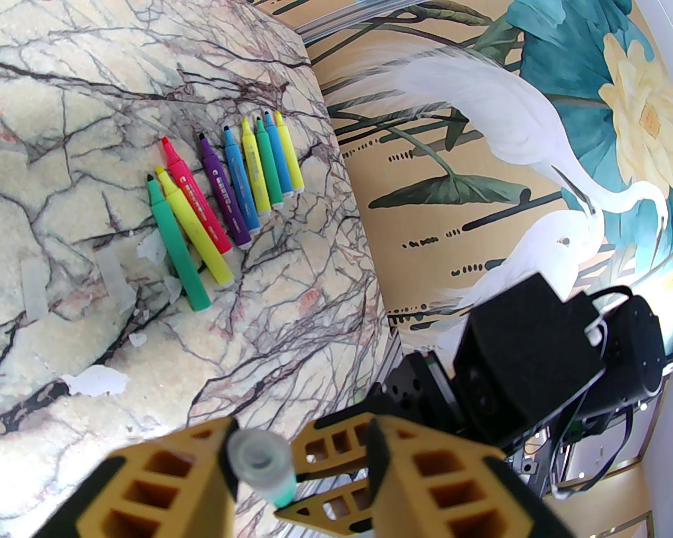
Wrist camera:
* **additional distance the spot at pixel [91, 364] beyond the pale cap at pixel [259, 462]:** 0.112 metres
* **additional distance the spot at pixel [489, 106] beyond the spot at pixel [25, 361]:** 0.454 metres
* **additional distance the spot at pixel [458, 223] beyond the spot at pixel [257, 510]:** 0.415 metres
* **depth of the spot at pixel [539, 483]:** 0.586 metres
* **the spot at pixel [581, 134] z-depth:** 0.521 metres
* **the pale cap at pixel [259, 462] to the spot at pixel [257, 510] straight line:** 0.287 metres
